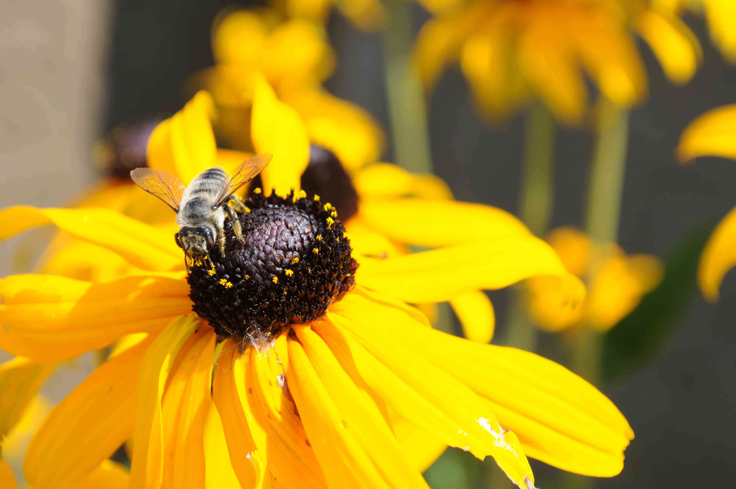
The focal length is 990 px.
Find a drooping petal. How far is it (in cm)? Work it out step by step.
Pixel: (516, 392)
Endpoints: (346, 294), (622, 454)
Size in pixels = sqrt((622 - 346)^2 + (454 - 294)^2) = 319 px
Real size: about 3.2 cm
Distance = focal length * real size / size in pixels = 990 * 3.2 / 319 = 9.9 cm
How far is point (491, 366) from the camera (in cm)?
10.2
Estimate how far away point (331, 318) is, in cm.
10.7
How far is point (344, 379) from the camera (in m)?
0.099
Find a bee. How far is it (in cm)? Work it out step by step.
Pixel: (202, 202)
Endpoints: (139, 186), (267, 164)
Size in pixels = sqrt((267 - 139)^2 + (186 - 164)^2) = 130 px
Real size: about 1.5 cm
Distance = focal length * real size / size in pixels = 990 * 1.5 / 130 = 11.4 cm
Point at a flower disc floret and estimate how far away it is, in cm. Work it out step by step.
Pixel: (274, 268)
Endpoints: (200, 315), (341, 224)
Size in pixels = sqrt((341 - 200)^2 + (315 - 224)^2) = 168 px
Real size: about 1.8 cm
Distance = focal length * real size / size in pixels = 990 * 1.8 / 168 = 10.6 cm
